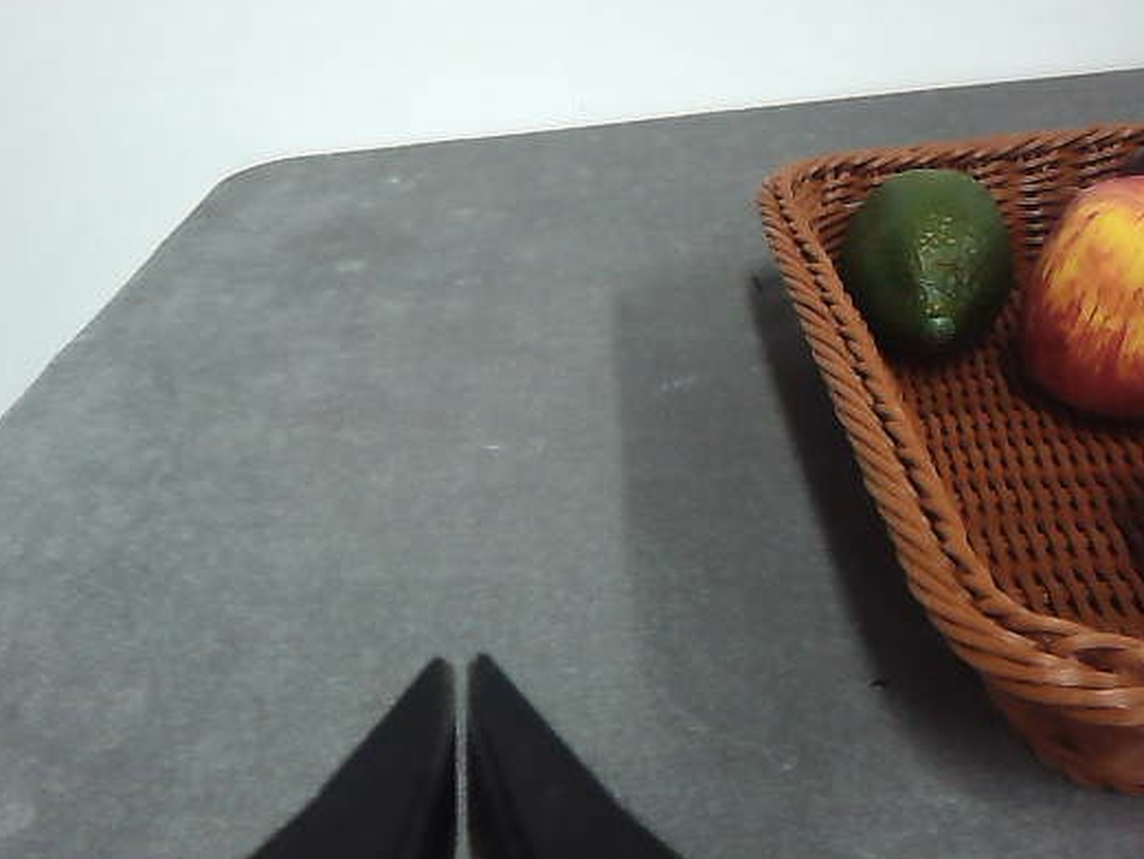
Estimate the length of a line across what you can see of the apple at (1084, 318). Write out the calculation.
Real size ≈ 6.6 cm
Edges: (1084, 190), (1084, 409)
Size in pixels = 409 − 190 = 219 px
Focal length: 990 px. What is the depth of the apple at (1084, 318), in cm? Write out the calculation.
Depth = focal length × real size ÷ size in pixels = 990 × 6.6 ÷ 219 = 29.8 cm
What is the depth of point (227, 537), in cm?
34.9
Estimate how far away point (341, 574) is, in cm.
32.5
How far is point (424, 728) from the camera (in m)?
0.10
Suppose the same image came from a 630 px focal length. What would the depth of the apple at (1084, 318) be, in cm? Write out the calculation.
Depth = focal length × real size ÷ size in pixels = 630 × 6.6 ÷ 219 = 19.0 cm
